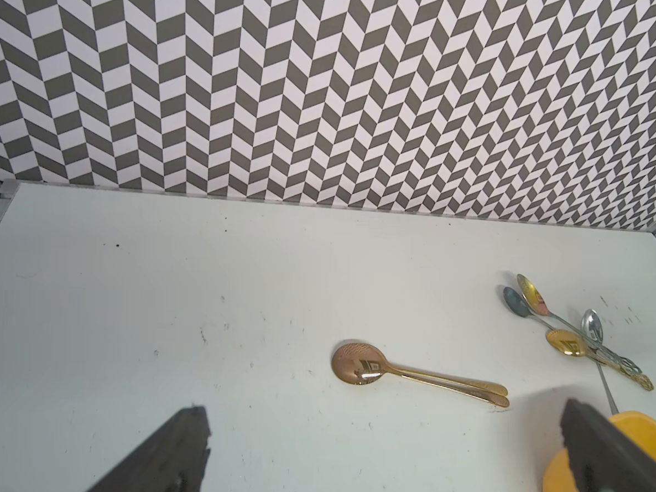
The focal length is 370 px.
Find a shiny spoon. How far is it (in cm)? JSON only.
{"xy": [361, 364], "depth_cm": 40.0}
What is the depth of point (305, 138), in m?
0.480
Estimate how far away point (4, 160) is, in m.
0.418
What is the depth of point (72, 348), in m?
0.335
